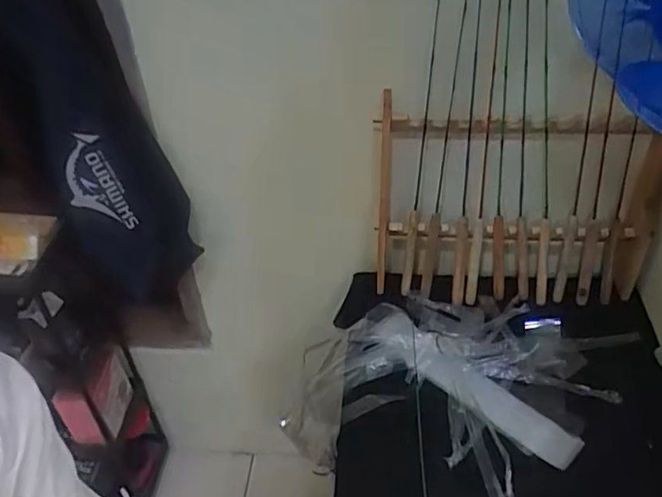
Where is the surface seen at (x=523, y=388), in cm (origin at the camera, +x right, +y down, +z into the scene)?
(30.2, 22.1, 88.0)

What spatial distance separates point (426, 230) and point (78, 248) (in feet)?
2.268

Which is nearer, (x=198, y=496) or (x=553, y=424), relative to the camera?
(x=553, y=424)

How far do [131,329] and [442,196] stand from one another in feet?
2.462

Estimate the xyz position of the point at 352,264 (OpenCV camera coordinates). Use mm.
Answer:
(43, 31, 1124)

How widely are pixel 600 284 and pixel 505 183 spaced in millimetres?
266

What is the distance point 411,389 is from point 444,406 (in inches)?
2.23

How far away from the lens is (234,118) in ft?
1.355

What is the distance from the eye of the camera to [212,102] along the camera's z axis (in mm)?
413

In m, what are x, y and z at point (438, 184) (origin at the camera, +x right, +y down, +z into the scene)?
(0.211, -0.125, 1.103)

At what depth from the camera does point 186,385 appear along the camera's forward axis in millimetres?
1383

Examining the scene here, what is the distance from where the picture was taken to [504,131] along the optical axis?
3.003ft

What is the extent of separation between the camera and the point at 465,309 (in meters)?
1.018

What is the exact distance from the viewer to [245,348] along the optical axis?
1.270 metres

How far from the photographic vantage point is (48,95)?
35.50 inches

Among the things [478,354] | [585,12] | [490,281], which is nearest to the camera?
[585,12]

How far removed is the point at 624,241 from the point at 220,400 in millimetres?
957

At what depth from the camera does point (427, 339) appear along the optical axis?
931mm

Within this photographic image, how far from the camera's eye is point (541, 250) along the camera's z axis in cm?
104.9

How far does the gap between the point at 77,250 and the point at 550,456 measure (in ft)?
3.118

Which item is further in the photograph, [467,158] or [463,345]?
[467,158]

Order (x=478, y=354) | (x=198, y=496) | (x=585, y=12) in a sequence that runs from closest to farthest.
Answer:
(x=585, y=12)
(x=478, y=354)
(x=198, y=496)

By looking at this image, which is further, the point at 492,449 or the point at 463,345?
the point at 463,345
